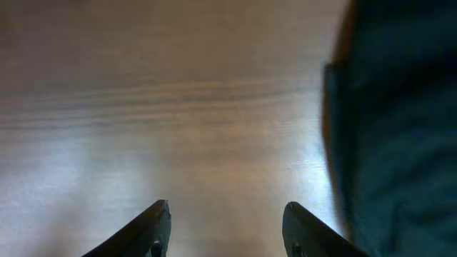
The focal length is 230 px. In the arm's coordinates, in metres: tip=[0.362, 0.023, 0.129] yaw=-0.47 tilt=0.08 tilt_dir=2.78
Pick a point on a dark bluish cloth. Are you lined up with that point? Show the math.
Dark bluish cloth: at (400, 128)
Going straight down, the gripper lands at: (238, 102)
Offset right in the picture ≈ 0.125 m
Offset up in the picture ≈ -0.004 m
Picture right, in the arm's axes = (cos(yaw), sin(yaw)) = (cos(-0.47), sin(-0.47)) = (0.892, -0.453)
Picture up, in the arm's axes = (-sin(yaw), cos(yaw)) = (0.453, 0.892)
Move = offset right × picture right + offset up × picture up = 0.125 × (0.892, -0.453) + (-0.004) × (0.453, 0.892) = (0.110, -0.060) m
New position = tip + move = (0.362, 0.023) + (0.110, -0.060) = (0.472, -0.037) m
Length of the move = √(0.110² + (-0.060)²) = 0.125 m
Lined up (within 0.02 m)? 0.125 ≥ 0.02, so no
